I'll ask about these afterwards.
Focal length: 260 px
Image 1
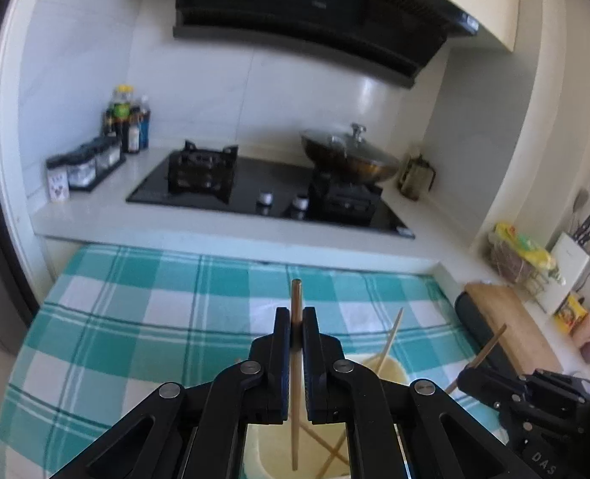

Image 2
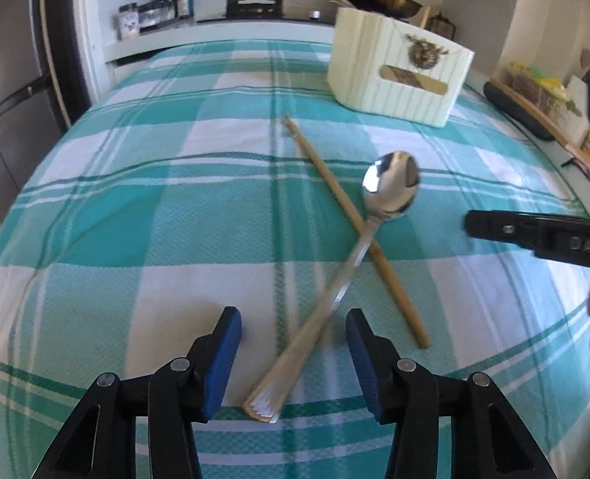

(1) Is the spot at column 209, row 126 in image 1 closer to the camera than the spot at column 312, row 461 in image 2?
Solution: No
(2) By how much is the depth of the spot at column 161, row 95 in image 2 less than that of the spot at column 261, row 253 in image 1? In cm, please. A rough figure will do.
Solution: 24
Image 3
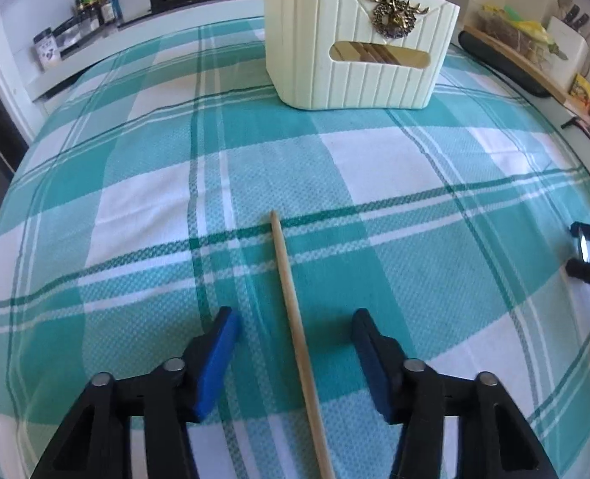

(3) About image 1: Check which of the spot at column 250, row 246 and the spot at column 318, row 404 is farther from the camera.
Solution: spot at column 250, row 246
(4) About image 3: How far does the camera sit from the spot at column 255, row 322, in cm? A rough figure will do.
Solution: 12
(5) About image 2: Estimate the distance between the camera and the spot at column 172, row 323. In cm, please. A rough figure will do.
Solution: 12
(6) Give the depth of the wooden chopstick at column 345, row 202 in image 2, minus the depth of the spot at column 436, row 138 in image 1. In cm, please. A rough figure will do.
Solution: -75
